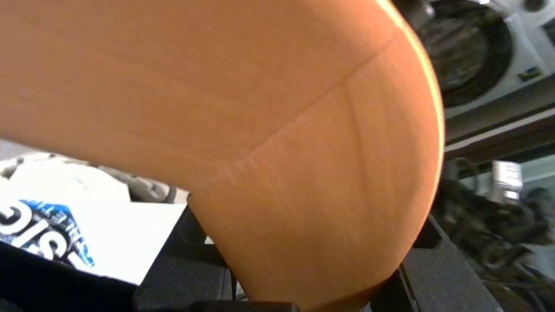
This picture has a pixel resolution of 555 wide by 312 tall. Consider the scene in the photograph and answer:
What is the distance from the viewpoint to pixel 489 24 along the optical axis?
3.095 ft

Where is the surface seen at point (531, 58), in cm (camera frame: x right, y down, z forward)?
(73.3, -28.0, 99.7)

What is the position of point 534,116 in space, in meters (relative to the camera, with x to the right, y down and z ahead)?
(0.829, -0.126, 1.112)

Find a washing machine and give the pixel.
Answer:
(475, 46)

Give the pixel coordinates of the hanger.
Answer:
(247, 98)

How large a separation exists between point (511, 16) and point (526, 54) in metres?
0.14

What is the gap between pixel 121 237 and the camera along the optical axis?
510mm

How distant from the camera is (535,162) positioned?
3.794ft

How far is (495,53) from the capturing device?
1002 mm

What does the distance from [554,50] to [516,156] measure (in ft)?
1.19

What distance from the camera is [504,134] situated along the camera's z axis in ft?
3.86

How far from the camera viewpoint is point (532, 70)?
102.3 cm

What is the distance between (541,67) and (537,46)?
7.5 cm

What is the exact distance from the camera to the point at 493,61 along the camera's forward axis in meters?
1.02

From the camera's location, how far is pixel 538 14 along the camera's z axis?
91.4cm
